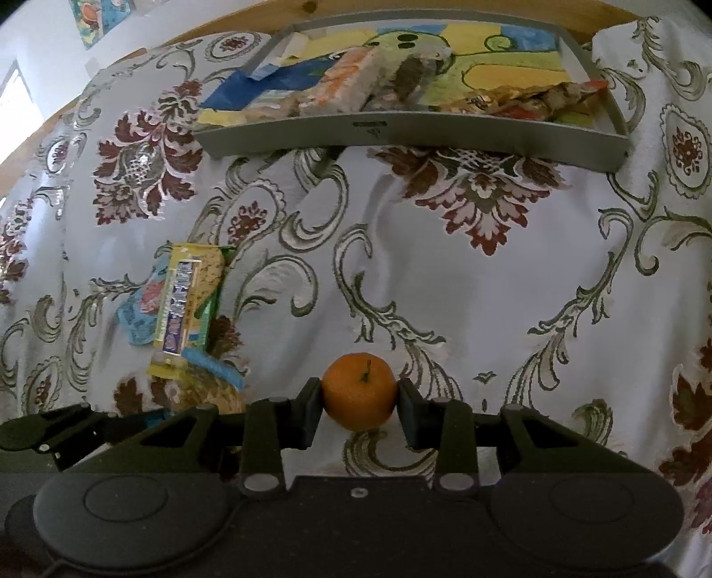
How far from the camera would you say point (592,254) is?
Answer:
Roughly 6.7 in.
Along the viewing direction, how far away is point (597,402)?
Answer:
Roughly 5.5 in.
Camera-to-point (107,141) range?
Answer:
Roughly 10.8 in.
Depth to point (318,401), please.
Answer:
Roughly 5.0 in.
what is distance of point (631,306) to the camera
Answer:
Roughly 6.3 in.
